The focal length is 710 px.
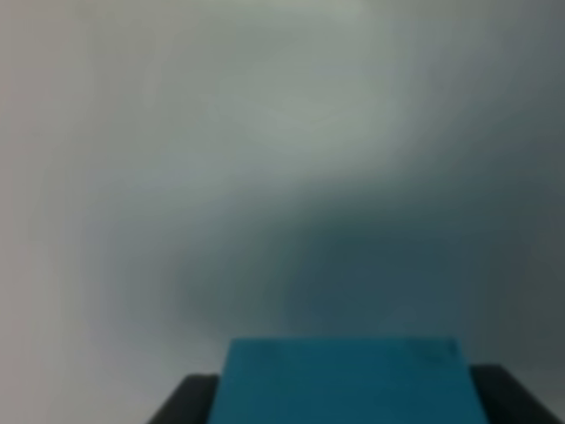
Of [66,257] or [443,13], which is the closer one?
[443,13]

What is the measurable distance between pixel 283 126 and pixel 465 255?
0.157ft

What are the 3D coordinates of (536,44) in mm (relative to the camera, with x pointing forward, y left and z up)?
(139, -50, 33)

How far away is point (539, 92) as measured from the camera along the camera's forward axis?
0.14 m

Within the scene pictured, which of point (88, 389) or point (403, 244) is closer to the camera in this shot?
point (403, 244)

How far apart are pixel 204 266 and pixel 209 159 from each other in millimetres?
25

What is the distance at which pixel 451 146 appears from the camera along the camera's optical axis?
0.15m

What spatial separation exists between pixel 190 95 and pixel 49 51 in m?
0.04

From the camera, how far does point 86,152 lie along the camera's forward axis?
169mm

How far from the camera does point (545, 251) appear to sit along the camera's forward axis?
145 mm

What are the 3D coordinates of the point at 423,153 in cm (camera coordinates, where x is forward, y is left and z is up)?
(14.7, -2.9, 1.2)

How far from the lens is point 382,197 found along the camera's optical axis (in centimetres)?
15.1

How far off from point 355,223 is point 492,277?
1.23 inches

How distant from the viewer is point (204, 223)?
0.16 m

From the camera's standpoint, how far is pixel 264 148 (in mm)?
157

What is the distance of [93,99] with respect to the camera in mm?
166

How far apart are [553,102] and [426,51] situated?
27mm

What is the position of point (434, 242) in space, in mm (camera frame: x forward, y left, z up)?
(150, -32, -7)

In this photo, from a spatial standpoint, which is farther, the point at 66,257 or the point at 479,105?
the point at 66,257

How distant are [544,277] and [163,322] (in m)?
0.09

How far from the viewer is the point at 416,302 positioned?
15.4 cm
